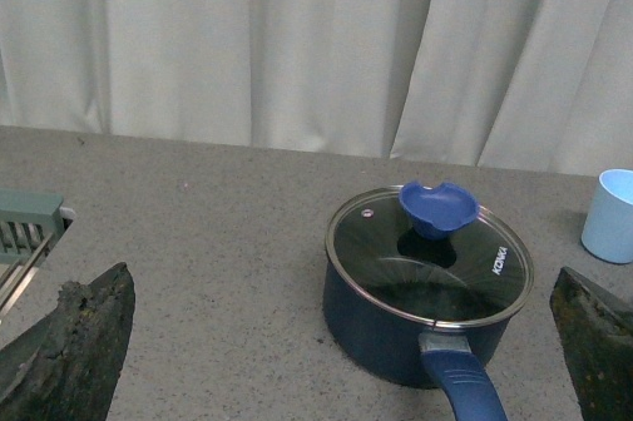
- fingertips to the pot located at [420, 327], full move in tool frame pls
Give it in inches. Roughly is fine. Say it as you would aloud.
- three inches right, then eight inches down, then seven inches forward
